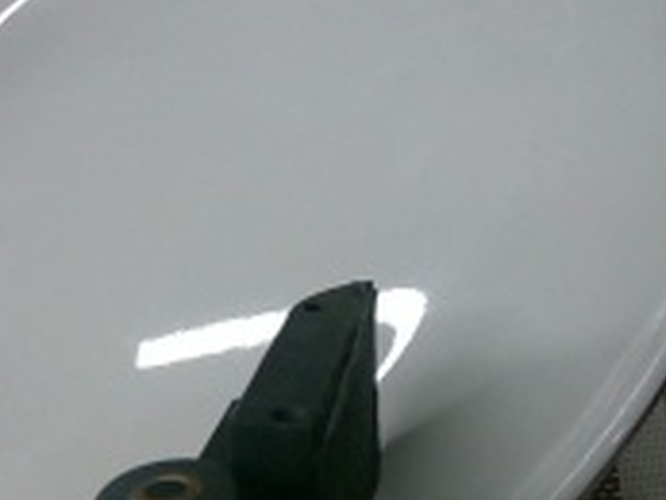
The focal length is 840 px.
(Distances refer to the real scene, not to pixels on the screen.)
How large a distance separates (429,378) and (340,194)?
0.133 feet

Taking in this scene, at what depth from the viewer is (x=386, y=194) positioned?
0.123 m

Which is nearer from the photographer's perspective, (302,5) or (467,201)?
(467,201)

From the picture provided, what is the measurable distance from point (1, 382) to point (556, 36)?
10.2 cm

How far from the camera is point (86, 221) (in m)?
0.160

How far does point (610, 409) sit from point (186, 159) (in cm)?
9.9

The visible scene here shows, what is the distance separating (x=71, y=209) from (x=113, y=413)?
5.2cm

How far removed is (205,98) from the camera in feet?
0.544

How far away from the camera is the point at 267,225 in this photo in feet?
0.441

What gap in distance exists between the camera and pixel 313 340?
0.085 m

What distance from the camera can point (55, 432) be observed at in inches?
5.06

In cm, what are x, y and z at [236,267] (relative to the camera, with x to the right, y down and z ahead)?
(-1.4, 0.3, 13.3)

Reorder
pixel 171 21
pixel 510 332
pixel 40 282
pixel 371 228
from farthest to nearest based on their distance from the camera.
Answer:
1. pixel 171 21
2. pixel 40 282
3. pixel 371 228
4. pixel 510 332

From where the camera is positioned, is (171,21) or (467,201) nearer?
(467,201)

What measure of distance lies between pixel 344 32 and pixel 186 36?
39mm

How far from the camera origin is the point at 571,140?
0.340ft

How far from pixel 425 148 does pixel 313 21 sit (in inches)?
2.00

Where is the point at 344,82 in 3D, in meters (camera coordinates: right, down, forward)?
(0.003, -0.028, 0.146)

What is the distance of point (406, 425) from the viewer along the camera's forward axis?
0.315ft

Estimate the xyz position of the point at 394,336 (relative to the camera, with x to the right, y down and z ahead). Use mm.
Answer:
(8, 11, 106)

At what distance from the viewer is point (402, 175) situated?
12.3 cm

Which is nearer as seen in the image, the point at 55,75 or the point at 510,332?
the point at 510,332

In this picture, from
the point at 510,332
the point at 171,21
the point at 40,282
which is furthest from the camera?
the point at 171,21
